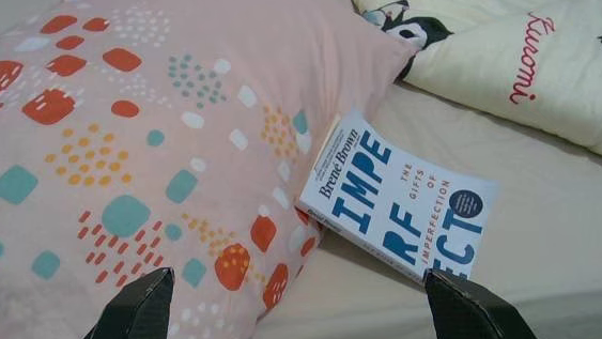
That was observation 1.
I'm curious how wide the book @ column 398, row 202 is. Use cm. About 19.8 cm
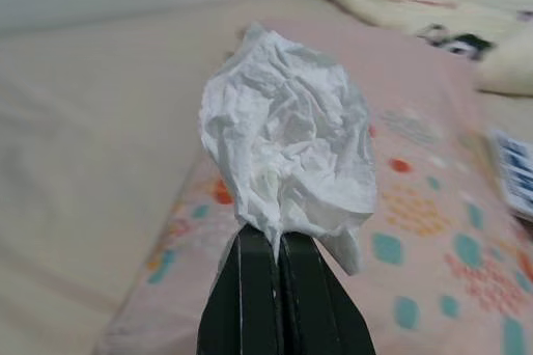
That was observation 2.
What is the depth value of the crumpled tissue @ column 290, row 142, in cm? About 12.0 cm
